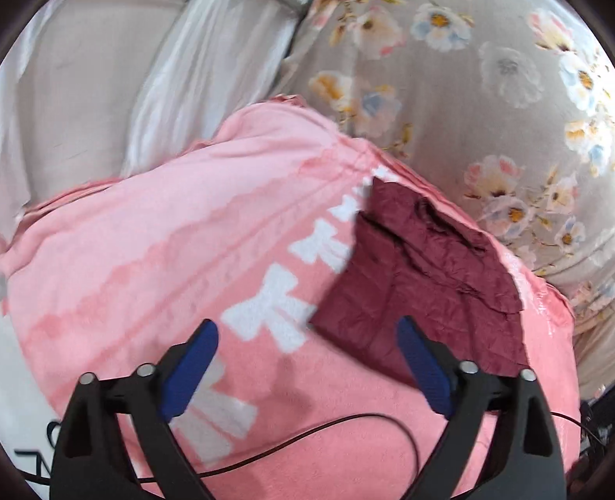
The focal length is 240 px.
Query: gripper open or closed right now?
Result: open
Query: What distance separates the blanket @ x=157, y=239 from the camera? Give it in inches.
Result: 11.0
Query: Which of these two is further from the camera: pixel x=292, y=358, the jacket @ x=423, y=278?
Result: jacket @ x=423, y=278
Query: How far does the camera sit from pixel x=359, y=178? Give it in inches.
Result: 24.4
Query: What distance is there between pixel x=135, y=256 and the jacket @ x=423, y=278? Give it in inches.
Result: 17.9
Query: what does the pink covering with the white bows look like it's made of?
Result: It looks like soft, fleecy fabric.
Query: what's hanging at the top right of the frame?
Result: a floral-patterned curtain
